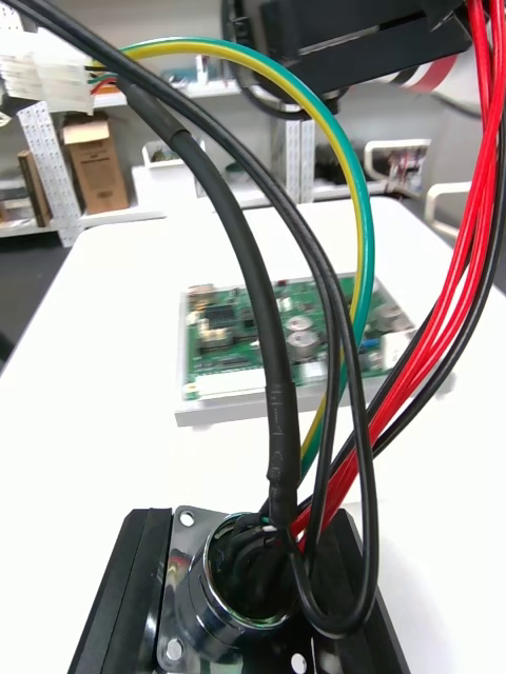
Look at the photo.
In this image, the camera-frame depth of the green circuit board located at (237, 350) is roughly 0.33 m.
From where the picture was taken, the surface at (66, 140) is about 2.18 m away.
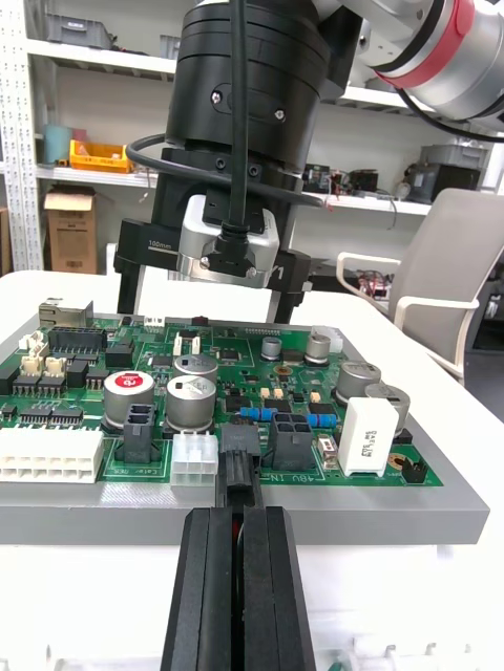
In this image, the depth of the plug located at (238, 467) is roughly 0.12 m.
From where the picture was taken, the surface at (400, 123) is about 2.73 m away.
